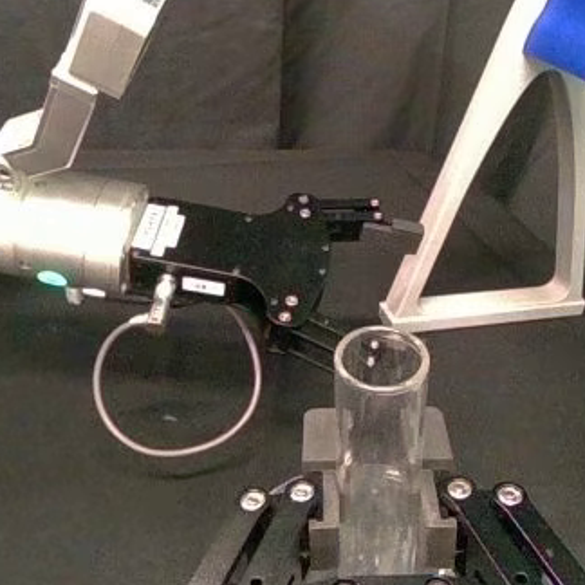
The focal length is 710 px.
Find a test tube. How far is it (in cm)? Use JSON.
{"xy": [380, 360], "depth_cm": 14.0}
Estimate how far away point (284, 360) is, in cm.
47.2
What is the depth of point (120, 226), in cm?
34.6
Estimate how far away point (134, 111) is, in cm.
78.6
